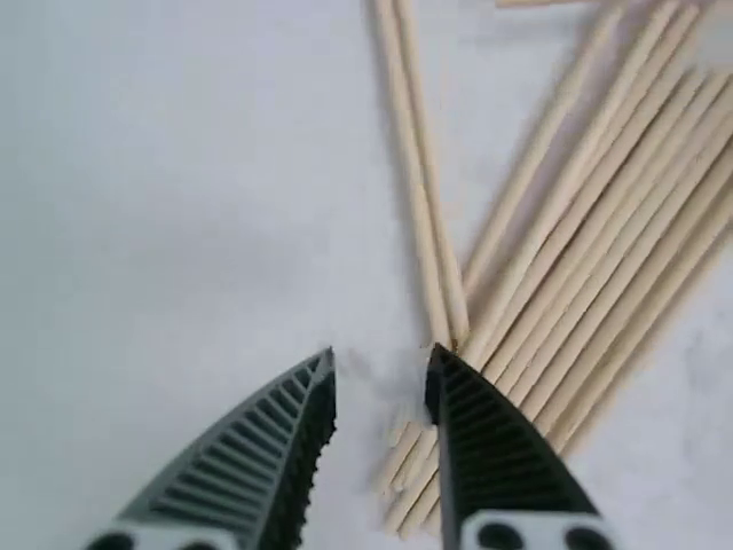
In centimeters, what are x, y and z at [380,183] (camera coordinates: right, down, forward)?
(0.4, -3.0, 17.0)

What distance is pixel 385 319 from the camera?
18.3 centimetres

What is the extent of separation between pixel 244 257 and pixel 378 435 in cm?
8.4

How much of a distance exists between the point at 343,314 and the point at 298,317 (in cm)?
1.6

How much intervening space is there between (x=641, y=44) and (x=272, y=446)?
0.499 feet

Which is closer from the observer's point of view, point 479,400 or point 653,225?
point 479,400

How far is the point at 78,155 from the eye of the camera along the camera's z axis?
0.571 ft

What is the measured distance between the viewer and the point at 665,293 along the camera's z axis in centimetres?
17.4

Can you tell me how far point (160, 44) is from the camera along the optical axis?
16.3cm

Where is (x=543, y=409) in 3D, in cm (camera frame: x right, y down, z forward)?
(6.4, 4.8, 18.9)

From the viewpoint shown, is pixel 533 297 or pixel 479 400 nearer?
pixel 479 400

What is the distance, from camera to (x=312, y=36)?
15.9 cm

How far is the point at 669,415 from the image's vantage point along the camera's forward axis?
0.19 m

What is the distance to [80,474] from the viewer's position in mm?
210

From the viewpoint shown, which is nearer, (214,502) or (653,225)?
(214,502)

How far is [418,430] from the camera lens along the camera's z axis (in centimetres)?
19.4

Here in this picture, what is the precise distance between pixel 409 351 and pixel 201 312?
76mm
